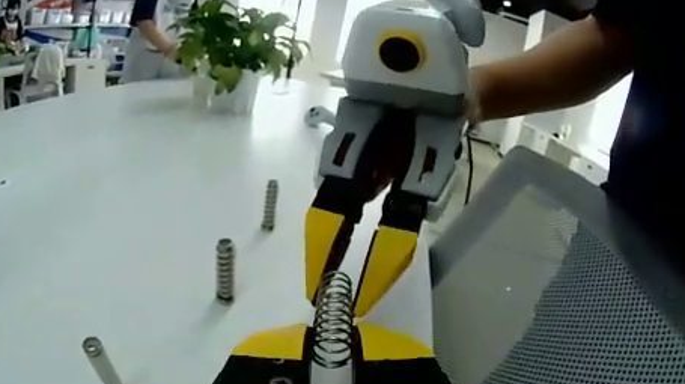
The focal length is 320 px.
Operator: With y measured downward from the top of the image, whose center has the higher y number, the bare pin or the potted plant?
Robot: The bare pin
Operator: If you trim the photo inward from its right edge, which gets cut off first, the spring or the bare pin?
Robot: The spring
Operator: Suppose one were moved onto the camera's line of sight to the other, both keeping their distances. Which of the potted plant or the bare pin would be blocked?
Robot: The potted plant
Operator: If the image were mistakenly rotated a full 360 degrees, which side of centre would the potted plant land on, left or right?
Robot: Left
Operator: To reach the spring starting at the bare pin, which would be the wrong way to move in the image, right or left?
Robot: Left
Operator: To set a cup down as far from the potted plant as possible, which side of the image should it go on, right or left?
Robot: Right
